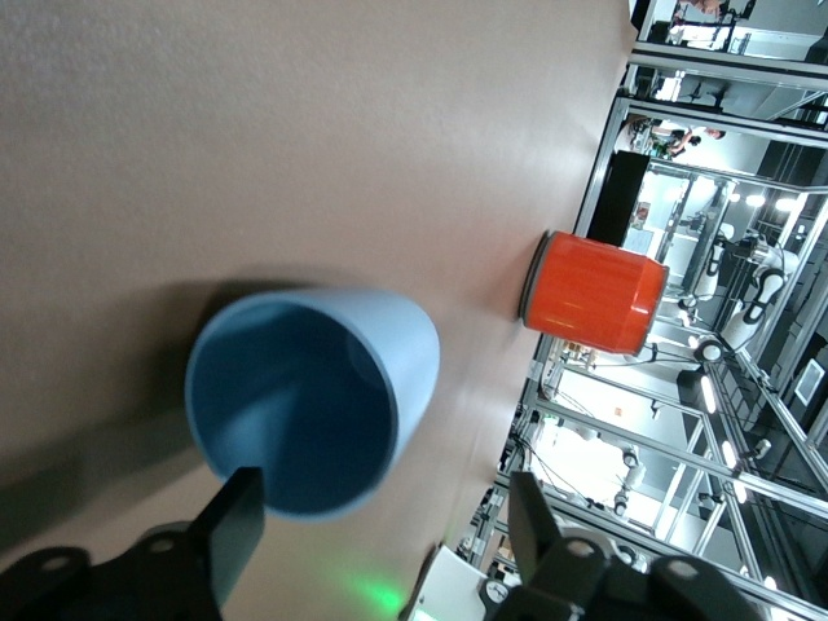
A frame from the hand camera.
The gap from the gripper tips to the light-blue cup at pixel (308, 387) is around 8 centimetres.
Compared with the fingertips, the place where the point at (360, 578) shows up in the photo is lower.
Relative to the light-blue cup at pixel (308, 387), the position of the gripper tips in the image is lower.
